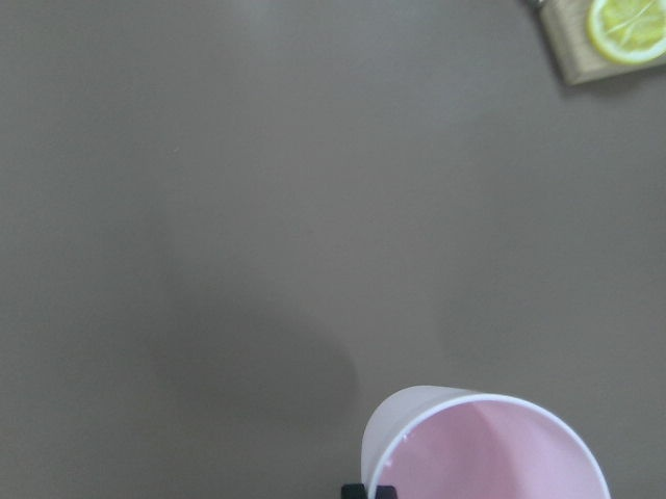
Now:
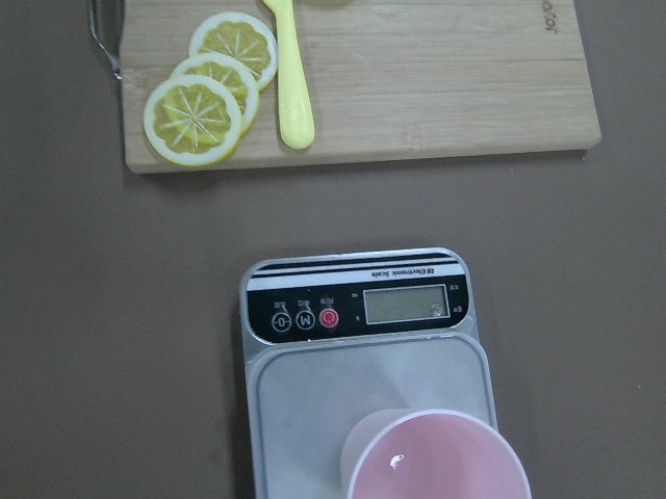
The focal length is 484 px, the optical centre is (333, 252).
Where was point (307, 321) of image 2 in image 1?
out of view
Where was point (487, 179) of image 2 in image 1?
out of view
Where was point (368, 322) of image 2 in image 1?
out of view
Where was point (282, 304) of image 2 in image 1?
out of view
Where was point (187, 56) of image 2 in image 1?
out of view
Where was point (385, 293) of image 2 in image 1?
out of view
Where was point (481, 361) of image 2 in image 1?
out of view
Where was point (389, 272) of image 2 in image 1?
out of view
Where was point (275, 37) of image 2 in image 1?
out of view
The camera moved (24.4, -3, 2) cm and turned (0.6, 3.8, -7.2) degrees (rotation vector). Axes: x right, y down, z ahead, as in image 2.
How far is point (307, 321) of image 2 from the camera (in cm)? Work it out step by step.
Match in image 1: out of view, so can't triangulate
Depth by eye ≈ 31.5 cm
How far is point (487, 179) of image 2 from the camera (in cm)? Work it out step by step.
Match in image 1: out of view, so can't triangulate
Depth by eye ≈ 37.1 cm
